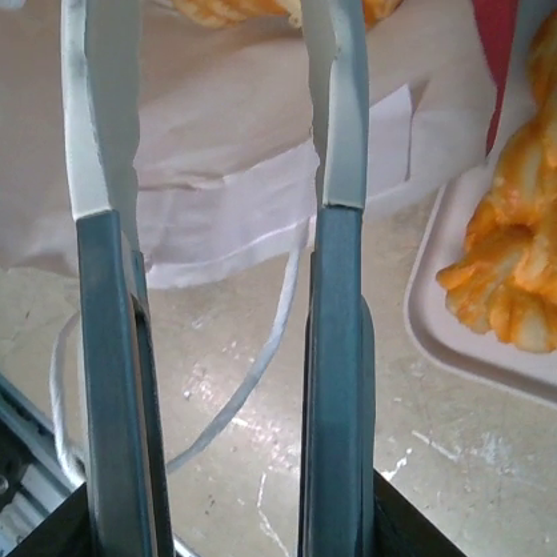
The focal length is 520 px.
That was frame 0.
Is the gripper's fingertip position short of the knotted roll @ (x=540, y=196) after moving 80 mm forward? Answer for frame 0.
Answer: Yep
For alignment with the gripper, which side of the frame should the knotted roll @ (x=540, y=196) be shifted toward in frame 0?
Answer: Left
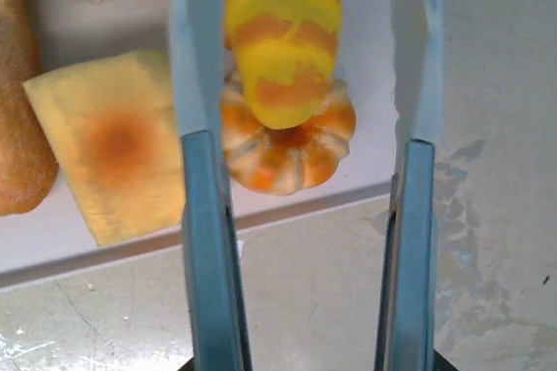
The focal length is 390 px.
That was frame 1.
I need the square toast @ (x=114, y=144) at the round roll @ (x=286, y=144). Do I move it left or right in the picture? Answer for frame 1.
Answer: Right
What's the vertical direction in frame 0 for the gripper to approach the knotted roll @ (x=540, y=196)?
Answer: Up
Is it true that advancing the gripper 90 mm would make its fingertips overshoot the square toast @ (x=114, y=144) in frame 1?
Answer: Nope
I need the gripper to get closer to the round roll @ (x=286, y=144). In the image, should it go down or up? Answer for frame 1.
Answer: Up
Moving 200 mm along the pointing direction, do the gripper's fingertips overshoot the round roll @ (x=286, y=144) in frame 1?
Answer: Yep
